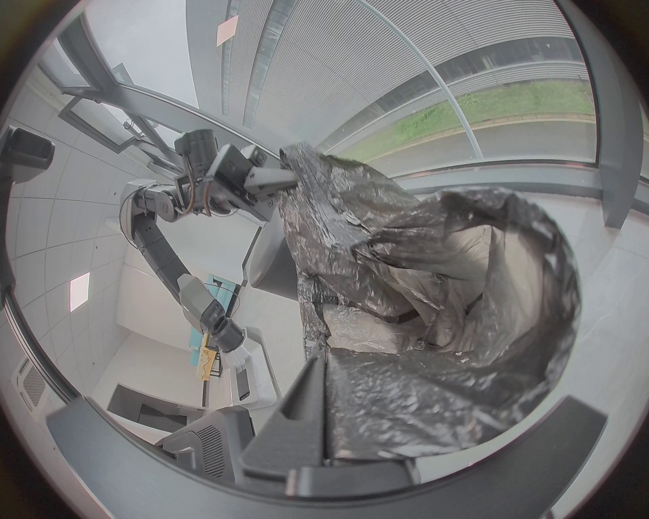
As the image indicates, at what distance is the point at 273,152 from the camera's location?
102.7 cm

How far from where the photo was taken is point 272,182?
17.4 centimetres

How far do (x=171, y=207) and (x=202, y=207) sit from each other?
0.062m

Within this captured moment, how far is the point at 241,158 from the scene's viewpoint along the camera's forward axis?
18.4 cm

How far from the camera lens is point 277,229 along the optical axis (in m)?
0.485

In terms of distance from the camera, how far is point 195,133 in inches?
6.94

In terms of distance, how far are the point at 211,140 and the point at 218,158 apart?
89 millimetres

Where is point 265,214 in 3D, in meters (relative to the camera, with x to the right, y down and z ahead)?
(-0.083, -0.065, 0.237)

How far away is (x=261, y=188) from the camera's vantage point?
0.607ft

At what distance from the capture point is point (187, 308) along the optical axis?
377mm

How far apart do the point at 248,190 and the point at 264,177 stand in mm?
28

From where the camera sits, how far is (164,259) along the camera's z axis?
1.219 feet

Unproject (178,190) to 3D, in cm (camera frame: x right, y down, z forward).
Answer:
(-23.3, -11.3, 21.9)

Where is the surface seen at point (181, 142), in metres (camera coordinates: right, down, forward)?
(-0.192, -0.159, 0.166)

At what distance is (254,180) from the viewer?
0.181 metres
